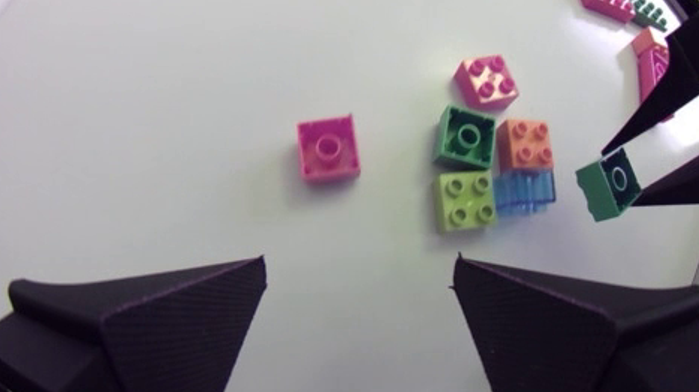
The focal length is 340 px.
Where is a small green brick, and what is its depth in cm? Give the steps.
Location: (460, 187)
Opposite edges: (460, 173), (468, 228)
Span in the image = √((468 − 460)² + (228 − 173)²) = 56 px
Real span ≈ 3.0 cm
Depth = focal length × real span / span in the image = 340 × 3.0 / 56 = 18.2 cm
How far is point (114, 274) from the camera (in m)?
0.181
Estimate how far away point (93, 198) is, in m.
0.193
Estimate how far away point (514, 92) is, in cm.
19.7
